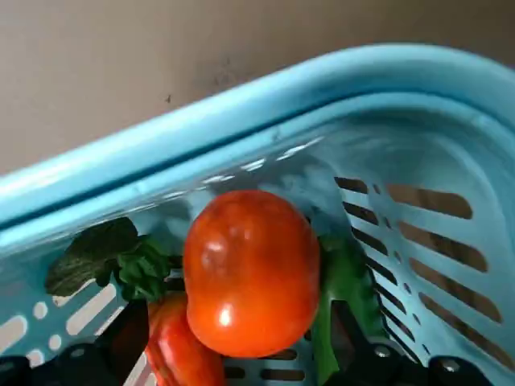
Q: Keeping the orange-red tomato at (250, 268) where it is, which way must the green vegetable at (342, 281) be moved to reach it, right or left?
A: left
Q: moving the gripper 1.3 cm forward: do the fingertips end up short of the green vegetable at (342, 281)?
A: Yes.
